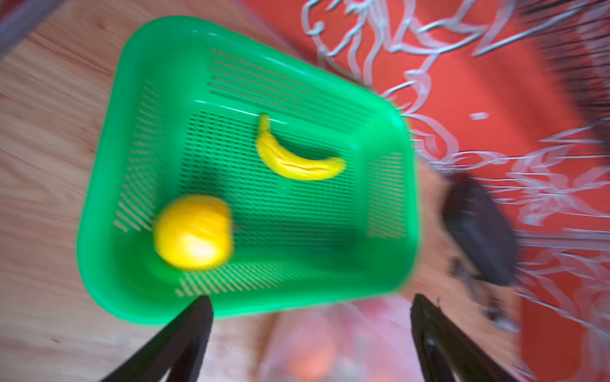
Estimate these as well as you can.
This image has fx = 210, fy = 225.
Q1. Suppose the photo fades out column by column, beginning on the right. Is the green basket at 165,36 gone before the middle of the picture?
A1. no

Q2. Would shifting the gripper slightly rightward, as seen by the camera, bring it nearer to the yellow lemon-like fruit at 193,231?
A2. no

